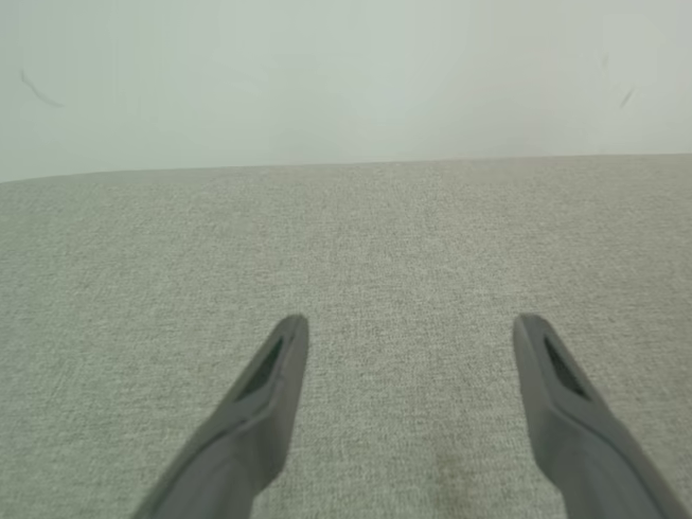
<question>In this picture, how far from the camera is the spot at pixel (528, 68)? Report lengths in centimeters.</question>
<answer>48.2 centimeters from the camera.</answer>
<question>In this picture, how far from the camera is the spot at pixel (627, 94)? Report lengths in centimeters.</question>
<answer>49.5 centimeters from the camera.</answer>
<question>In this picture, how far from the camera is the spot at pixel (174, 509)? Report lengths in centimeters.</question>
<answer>6.8 centimeters from the camera.</answer>
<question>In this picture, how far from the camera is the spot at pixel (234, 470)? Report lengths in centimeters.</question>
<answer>7.7 centimeters from the camera.</answer>
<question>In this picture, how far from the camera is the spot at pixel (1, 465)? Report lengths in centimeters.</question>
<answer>15.9 centimeters from the camera.</answer>
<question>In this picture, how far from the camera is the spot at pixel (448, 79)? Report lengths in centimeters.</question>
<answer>48.7 centimeters from the camera.</answer>
